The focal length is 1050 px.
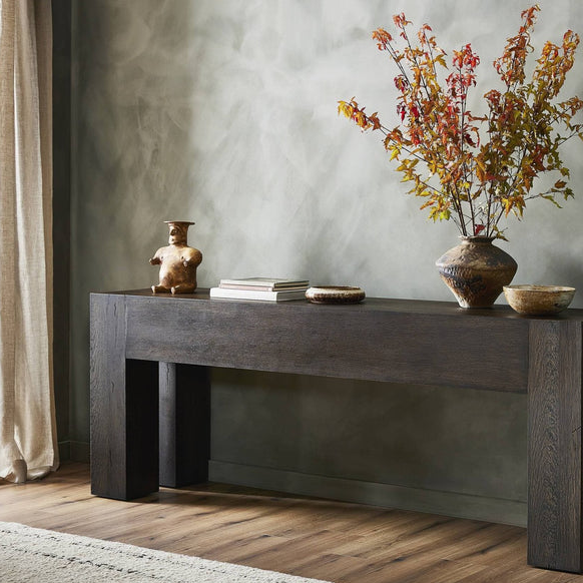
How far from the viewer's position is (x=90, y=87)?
4.31 metres

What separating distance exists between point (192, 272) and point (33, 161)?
2.85ft

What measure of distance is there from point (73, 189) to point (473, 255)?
6.53 ft

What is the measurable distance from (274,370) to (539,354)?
87 centimetres

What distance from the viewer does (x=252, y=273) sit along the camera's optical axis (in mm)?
3876

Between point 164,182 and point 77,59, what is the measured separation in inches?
27.9

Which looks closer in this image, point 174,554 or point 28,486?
point 174,554

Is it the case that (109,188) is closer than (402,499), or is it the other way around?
(402,499)

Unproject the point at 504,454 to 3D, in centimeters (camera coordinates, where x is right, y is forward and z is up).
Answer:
(69, 337, -53)

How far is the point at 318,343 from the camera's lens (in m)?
3.19

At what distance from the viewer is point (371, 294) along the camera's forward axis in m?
3.62

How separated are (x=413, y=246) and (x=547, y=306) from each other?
28.2 inches

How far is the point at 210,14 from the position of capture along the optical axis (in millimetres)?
3957

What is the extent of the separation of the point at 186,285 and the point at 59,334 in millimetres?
958

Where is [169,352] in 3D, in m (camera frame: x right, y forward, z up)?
(-0.41, 3.50, -0.20)

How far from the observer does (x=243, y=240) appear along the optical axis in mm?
3902

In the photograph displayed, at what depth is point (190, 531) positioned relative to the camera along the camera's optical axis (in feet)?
10.5

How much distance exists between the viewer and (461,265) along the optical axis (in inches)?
120

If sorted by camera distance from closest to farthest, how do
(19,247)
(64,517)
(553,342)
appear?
(553,342)
(64,517)
(19,247)

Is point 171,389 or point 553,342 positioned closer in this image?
point 553,342

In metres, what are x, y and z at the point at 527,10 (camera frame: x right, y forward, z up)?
(0.74, 3.24, 0.88)

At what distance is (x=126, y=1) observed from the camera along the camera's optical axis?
4.18 m

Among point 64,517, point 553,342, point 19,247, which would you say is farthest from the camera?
point 19,247
